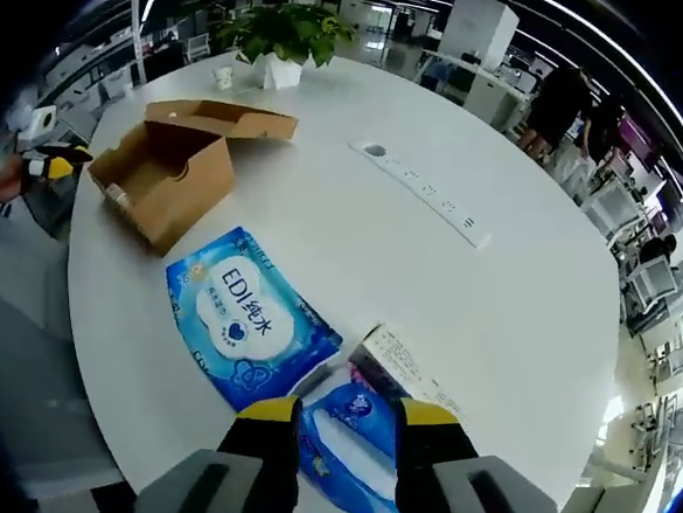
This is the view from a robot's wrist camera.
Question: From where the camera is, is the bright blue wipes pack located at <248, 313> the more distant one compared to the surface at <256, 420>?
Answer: yes

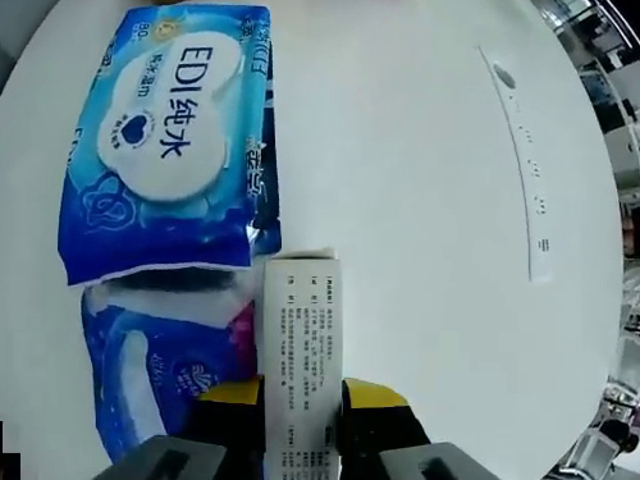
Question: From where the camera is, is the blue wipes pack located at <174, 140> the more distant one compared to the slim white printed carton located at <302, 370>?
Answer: yes

